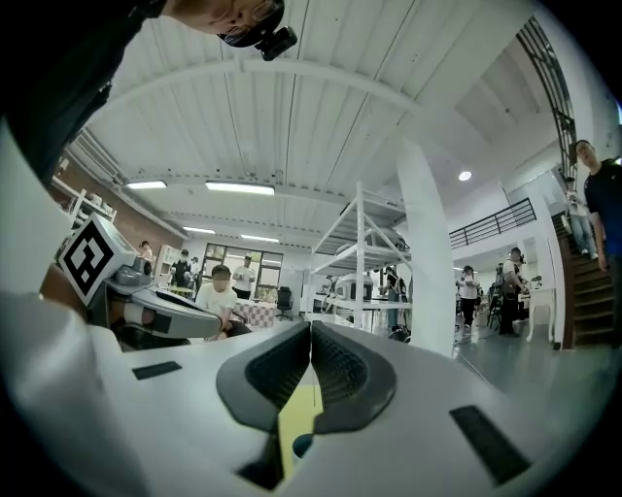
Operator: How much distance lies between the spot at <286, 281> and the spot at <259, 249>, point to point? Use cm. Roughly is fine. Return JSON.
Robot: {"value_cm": 139}
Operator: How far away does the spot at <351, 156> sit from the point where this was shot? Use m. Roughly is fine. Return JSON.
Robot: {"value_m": 1.80}
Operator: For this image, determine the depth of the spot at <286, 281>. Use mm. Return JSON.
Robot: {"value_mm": 4800}
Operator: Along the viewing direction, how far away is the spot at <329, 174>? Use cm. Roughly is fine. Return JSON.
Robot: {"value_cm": 217}
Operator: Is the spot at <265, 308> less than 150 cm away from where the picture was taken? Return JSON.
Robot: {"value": false}
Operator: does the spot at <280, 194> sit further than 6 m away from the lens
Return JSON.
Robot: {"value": false}
